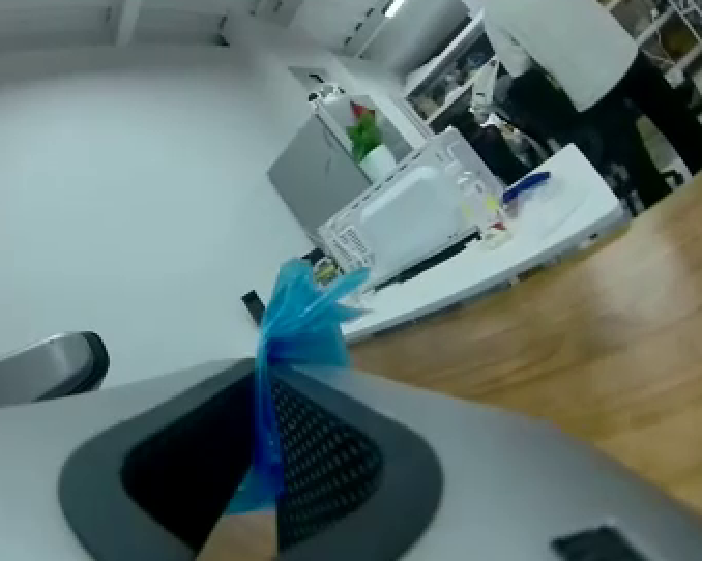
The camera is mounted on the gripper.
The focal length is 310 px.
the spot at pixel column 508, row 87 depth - 1.409 metres
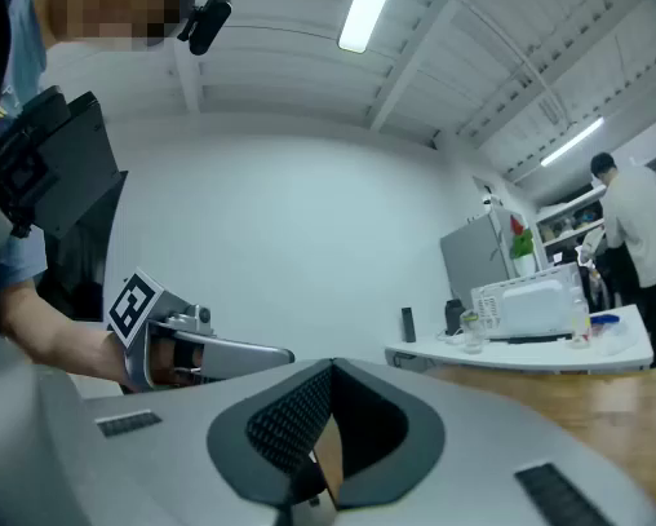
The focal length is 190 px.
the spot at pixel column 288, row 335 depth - 1.036 metres
